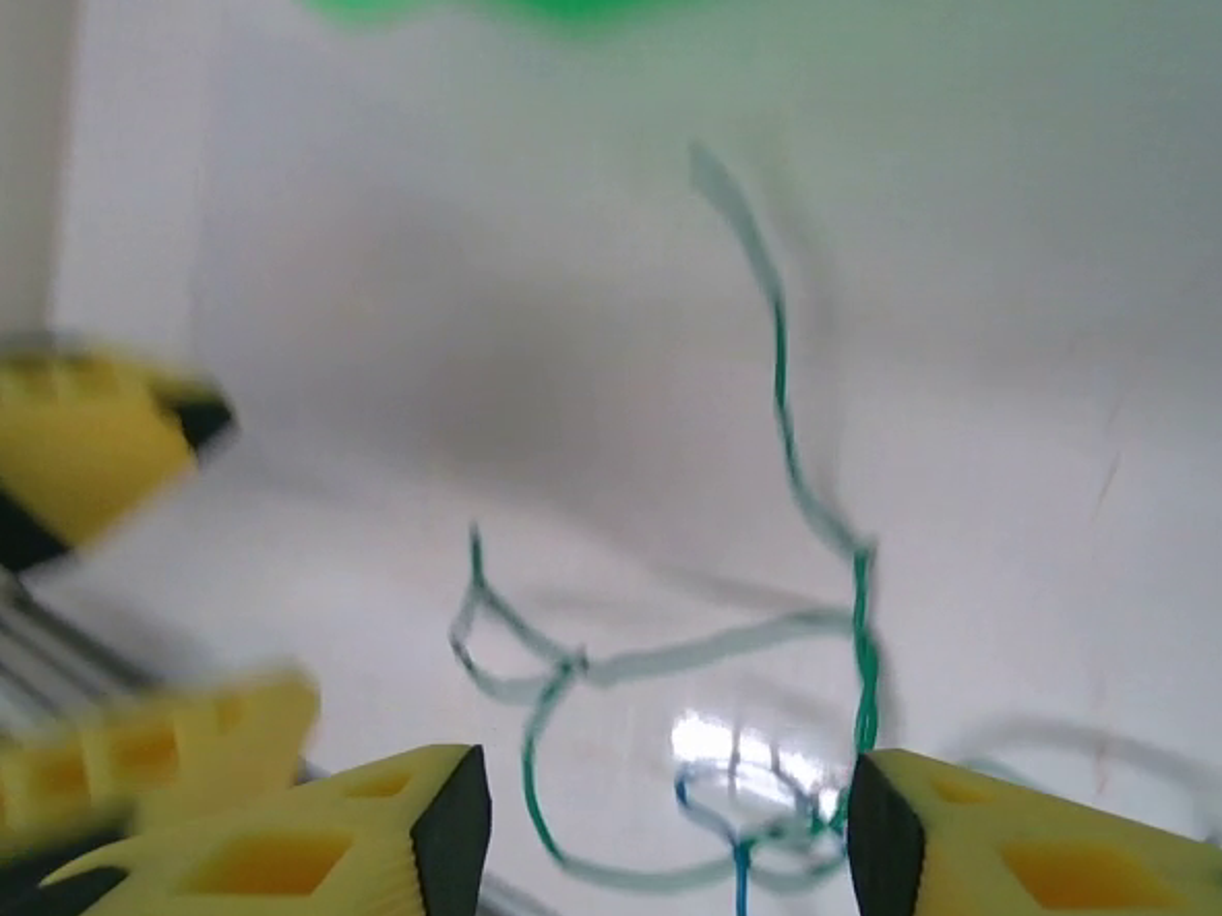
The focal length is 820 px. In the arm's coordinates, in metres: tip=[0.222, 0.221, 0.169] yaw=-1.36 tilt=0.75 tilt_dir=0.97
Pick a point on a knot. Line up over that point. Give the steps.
Knot: at (575, 666)
Where the gripper would land: (971, 644)
Gap right in the image ≈ -0.140 m
Gap up in the image ≈ -0.018 m
Image right, in the arm's axes = (cos(yaw), sin(yaw)) = (cos(-1.36), sin(-1.36)) = (0.209, -0.978)
Image up, in the arm's axes = (-sin(yaw), cos(yaw)) = (0.978, 0.209)
Move = gap right × image right + gap up × image up = -0.140 × (0.209, -0.978) + (-0.018) × (0.978, 0.209) = (-0.047, 0.133) m
Goal = tip + move = (0.222, 0.221) + (-0.047, 0.133) = (0.175, 0.354) m
Distance to move = √((-0.047)² + 0.133²) = 0.141 m
Lined up before moving (within 0.02 m)? 0.141 ≥ 0.02, so no
